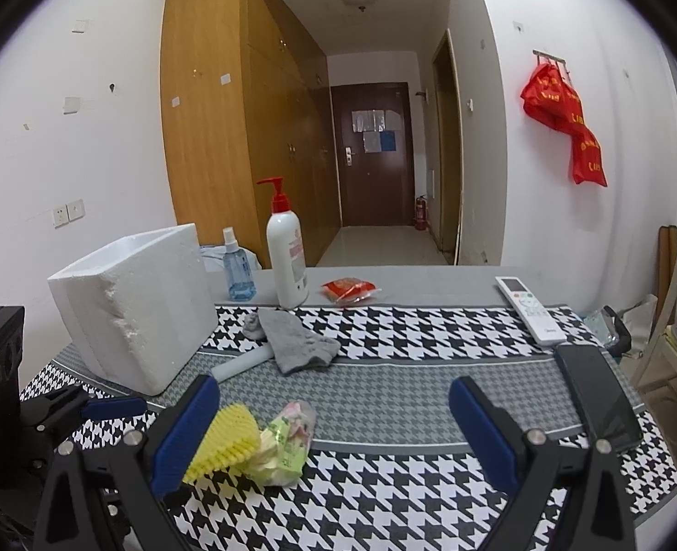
Prompt: Which of the foam box @ [135, 305] and pixel [461, 127] is the camera farther from?
Response: Pixel [461, 127] is further away.

Prompt: Pixel [430, 224] and the foam box @ [135, 305]: distance?
Response: Roughly 136.8 in in a straight line.

Prompt: For this image, determine the depth of pixel [289, 258].
Response: The camera is 16.0 in from pixel [289, 258].

Prompt: Which of pixel [430, 224] or pixel [305, 211] is the shorter distance from the camera?
Response: Pixel [305, 211] is closest.

